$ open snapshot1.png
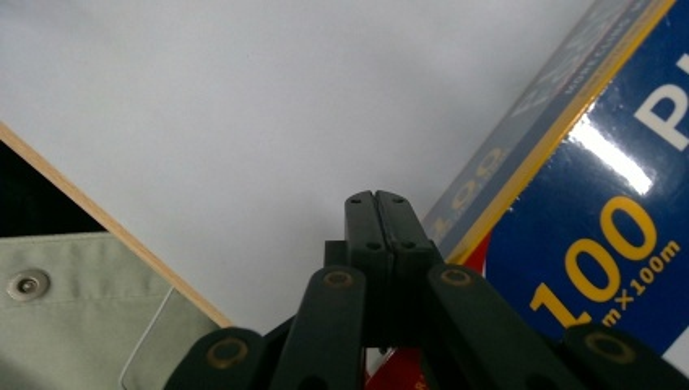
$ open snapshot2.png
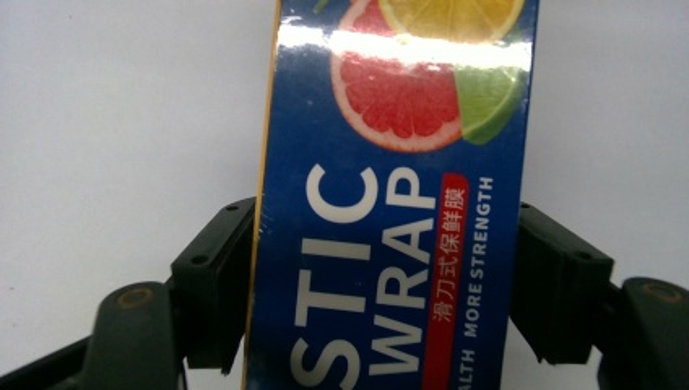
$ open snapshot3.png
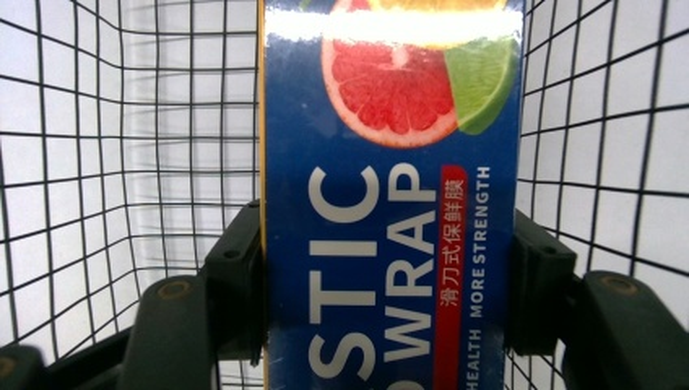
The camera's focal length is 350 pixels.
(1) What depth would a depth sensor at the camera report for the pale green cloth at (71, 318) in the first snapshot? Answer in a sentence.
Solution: Seen from the camera, the pale green cloth at (71, 318) in the first snapshot lies at a depth of 5.9 inches.
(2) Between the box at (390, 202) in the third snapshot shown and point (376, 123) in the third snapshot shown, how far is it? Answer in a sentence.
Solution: The vector from point (376, 123) in the third snapshot shown to the box at (390, 202) in the third snapshot shown has a length of 0.6 inches.
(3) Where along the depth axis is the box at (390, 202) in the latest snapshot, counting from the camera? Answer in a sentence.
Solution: The camera's distance to the box at (390, 202) in the latest snapshot comes out to 2.5 inches.
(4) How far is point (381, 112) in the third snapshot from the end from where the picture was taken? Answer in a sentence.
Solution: Measured from the camera, point (381, 112) in the third snapshot from the end is 5.5 inches away.
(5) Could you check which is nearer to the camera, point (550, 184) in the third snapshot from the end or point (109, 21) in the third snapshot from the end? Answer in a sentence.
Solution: Out of point (550, 184) in the third snapshot from the end and point (109, 21) in the third snapshot from the end, closest to the camera is point (550, 184) in the third snapshot from the end.
